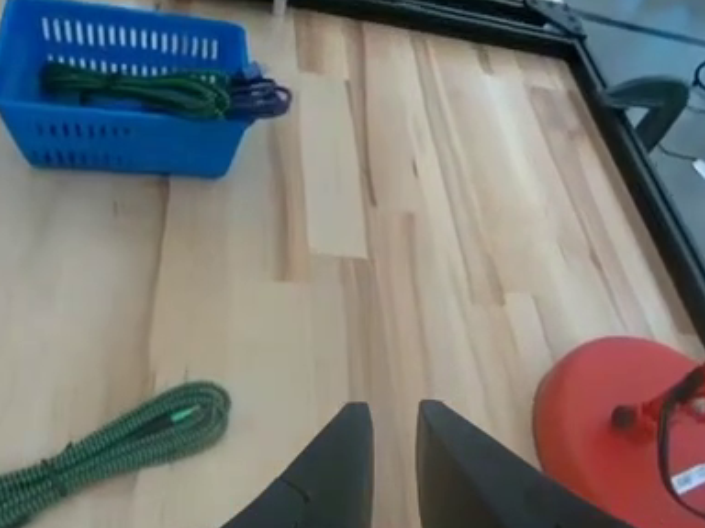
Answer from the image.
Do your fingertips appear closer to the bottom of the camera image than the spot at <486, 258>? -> Yes
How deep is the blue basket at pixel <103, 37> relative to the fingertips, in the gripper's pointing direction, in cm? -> About 35.8 centimetres
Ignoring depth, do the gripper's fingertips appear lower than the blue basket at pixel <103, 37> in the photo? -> Yes
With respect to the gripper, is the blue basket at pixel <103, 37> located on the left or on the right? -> Left
